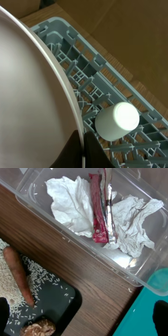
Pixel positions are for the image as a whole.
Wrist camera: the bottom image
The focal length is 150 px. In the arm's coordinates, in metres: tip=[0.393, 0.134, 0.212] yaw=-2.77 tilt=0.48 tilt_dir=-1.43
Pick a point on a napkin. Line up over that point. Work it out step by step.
Napkin: pixel (71, 206)
Going straight down, the gripper lands at: (69, 270)
Error right in the picture ≈ 0.002 m
Error up in the picture ≈ 0.125 m
Picture right, in the arm's axes = (cos(yaw), sin(yaw)) = (cos(-2.77), sin(-2.77)) = (-0.932, -0.363)
Picture up, in the arm's axes = (-sin(yaw), cos(yaw)) = (0.363, -0.932)
Move = error right × picture right + error up × picture up = 0.002 × (-0.932, -0.363) + 0.125 × (0.363, -0.932) = (0.044, -0.117) m
New position = tip + move = (0.393, 0.134) + (0.044, -0.117) = (0.437, 0.017) m
Length of the move = √(0.044² + (-0.117)²) = 0.125 m
Lined up before moving (within 0.02 m)? 0.125 ≥ 0.02, so no
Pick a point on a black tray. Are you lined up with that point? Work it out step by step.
Black tray: pixel (58, 294)
Going straight down, the gripper lands at: (69, 270)
Error right in the picture ≈ -0.022 m
Error up in the picture ≈ -0.049 m
Picture right, in the arm's axes = (cos(yaw), sin(yaw)) = (cos(-2.77), sin(-2.77)) = (-0.932, -0.363)
Picture up, in the arm's axes = (-sin(yaw), cos(yaw)) = (0.363, -0.932)
Move = error right × picture right + error up × picture up = -0.022 × (-0.932, -0.363) + (-0.049) × (0.363, -0.932) = (0.003, 0.054) m
New position = tip + move = (0.393, 0.134) + (0.003, 0.054) = (0.396, 0.188) m
Length of the move = √(0.003² + 0.054²) = 0.054 m
Lined up (within 0.02 m)? 0.054 ≥ 0.02, so no
